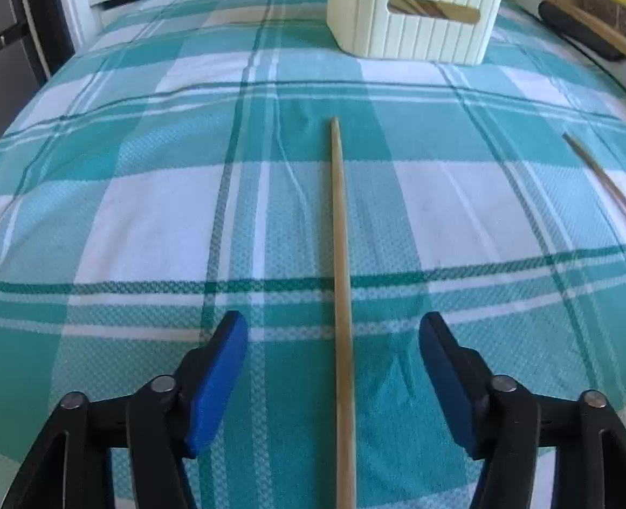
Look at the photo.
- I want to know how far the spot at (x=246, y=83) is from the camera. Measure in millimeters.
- About 235 mm
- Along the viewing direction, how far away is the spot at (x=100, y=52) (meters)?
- About 0.303 m
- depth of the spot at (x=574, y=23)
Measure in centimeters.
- About 36.1 cm
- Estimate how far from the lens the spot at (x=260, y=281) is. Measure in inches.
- About 5.7 in
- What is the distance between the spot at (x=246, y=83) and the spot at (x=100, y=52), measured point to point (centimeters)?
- About 26.4 cm
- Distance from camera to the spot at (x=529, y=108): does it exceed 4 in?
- Yes
